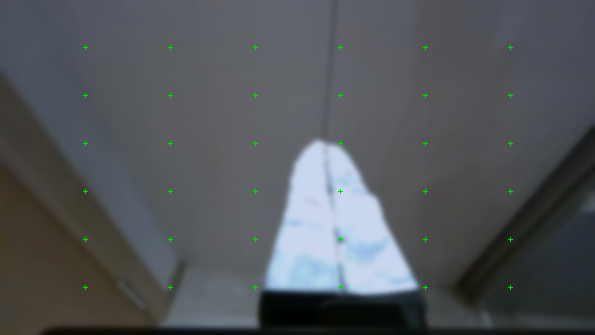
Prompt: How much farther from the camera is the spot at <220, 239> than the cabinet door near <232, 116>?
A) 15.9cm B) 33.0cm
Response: B

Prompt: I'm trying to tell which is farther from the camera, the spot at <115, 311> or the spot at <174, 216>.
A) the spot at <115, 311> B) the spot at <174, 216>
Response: B

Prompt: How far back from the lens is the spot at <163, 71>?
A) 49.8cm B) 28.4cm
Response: A

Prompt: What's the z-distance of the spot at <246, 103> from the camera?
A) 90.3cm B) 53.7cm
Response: B

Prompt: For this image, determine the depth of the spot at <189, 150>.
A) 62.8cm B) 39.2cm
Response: A

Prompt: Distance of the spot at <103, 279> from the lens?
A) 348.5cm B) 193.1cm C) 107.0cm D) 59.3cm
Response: D

